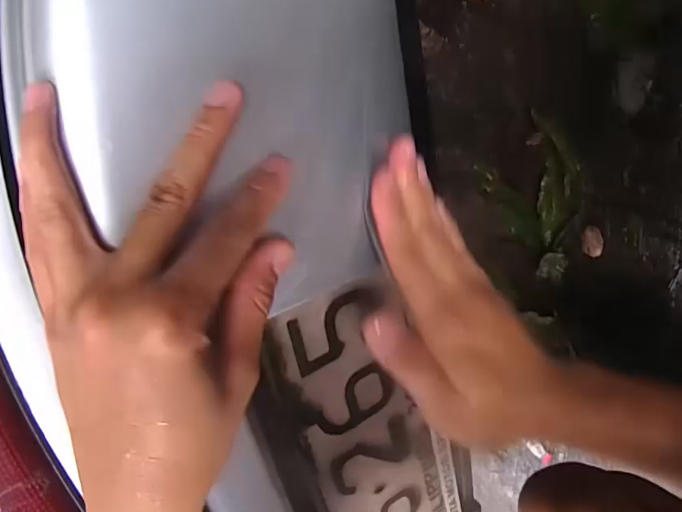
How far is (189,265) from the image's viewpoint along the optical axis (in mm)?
180

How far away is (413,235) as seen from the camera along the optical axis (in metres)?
0.28

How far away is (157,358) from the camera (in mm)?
163

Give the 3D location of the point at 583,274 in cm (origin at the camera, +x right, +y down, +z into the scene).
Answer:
(36.6, 2.6, 70.2)

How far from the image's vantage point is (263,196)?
21.3cm

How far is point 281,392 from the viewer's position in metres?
0.32

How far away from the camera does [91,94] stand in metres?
0.22

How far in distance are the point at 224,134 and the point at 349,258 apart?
0.10 m

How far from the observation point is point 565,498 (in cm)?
53.0

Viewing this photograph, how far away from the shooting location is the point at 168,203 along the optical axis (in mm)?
184

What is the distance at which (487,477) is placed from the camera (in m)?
1.07

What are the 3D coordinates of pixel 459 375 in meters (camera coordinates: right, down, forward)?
(0.061, 0.062, 0.252)

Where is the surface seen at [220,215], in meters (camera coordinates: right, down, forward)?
(-0.049, -0.016, 0.198)
